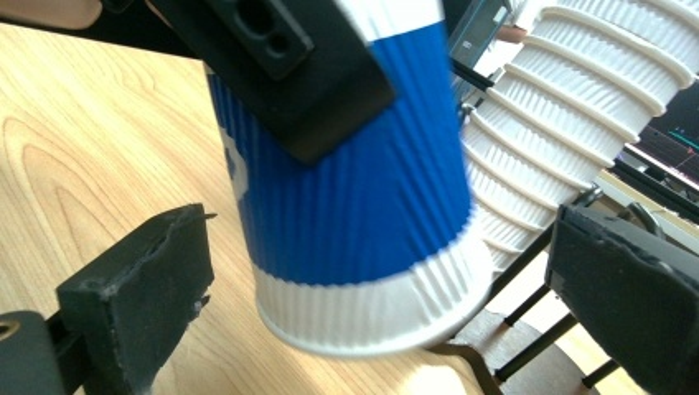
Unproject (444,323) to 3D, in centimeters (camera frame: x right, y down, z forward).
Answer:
(2.2, 2.9, 8.1)

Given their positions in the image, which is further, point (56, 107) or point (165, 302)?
point (56, 107)

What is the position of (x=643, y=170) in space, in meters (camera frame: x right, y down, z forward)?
(1.302, -0.118, 1.568)

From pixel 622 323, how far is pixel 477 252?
1.33 inches

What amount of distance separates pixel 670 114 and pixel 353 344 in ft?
6.43

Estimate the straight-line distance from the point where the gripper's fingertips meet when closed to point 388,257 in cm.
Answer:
4.1

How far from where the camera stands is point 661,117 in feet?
4.89

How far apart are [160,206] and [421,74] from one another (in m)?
0.19

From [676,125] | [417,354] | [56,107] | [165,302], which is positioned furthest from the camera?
[676,125]

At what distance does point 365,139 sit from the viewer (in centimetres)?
6.2

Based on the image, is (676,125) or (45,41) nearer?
(45,41)

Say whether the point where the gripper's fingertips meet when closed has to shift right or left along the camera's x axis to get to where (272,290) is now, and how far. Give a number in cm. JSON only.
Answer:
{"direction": "left", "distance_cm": 2.7}

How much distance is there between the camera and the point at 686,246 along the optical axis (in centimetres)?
122.9

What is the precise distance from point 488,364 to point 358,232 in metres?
0.20

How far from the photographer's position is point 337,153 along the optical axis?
6.3 cm

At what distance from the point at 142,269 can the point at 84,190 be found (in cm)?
16.2

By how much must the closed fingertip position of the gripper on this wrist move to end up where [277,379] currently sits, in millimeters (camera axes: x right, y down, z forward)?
(-40, 75, 46)

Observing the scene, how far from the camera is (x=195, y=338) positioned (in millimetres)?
155

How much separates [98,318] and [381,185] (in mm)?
54

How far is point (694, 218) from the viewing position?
924 millimetres

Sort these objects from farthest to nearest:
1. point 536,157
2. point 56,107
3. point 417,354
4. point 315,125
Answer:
point 56,107 > point 417,354 > point 536,157 > point 315,125

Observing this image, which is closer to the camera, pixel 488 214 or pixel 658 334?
pixel 658 334

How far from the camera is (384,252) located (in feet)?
0.23

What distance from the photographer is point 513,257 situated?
205 mm

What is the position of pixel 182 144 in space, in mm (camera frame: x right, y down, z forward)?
(-128, -41, 275)

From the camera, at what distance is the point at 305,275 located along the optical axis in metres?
0.08

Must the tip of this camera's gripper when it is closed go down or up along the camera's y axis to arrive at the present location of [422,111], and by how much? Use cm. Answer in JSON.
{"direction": "up", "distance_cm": 2.2}
